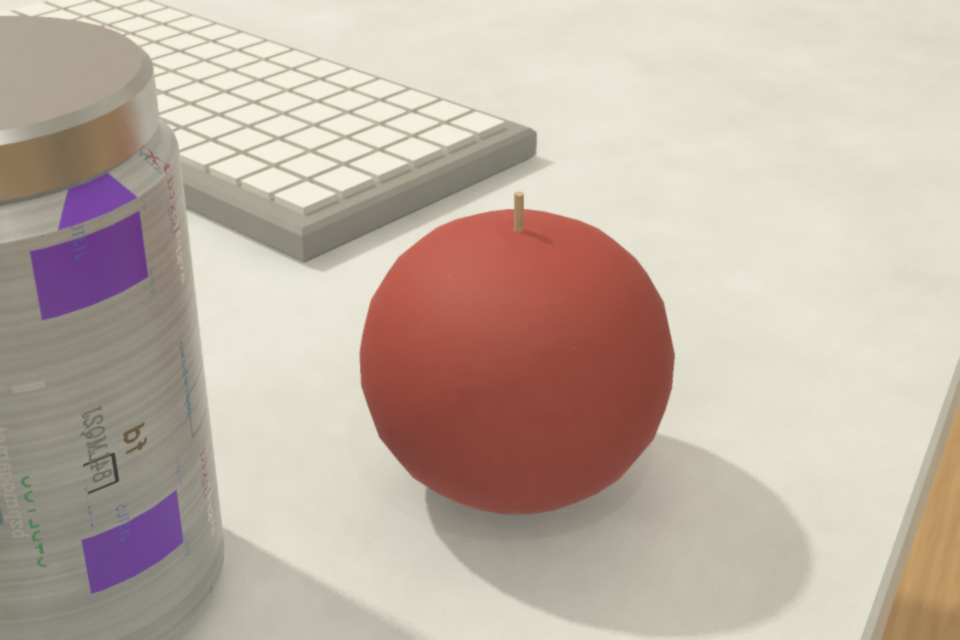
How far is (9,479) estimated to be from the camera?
28.9cm

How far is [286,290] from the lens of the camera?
490mm

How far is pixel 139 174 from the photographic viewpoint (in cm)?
28.5

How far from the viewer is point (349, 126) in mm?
575

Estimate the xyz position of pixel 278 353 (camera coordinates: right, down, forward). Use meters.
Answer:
(-0.065, 0.011, 0.453)

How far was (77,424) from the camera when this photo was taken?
289mm

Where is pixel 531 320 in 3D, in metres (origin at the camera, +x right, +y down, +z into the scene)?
(0.012, 0.000, 0.337)

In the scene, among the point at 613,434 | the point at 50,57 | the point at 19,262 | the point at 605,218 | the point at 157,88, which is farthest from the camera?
the point at 157,88

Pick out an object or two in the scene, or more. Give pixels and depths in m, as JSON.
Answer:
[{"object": "keyboard", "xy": [299, 130], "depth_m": 0.573}]

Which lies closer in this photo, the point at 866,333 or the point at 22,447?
the point at 22,447

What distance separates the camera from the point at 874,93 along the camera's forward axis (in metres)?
0.66

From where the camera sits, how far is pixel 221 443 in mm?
410

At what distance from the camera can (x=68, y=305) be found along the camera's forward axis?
0.28 metres

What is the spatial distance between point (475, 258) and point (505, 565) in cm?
8.0

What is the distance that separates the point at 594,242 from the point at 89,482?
0.14m

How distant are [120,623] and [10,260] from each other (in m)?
0.10

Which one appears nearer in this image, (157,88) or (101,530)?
(101,530)

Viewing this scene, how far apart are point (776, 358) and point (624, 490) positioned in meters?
0.09
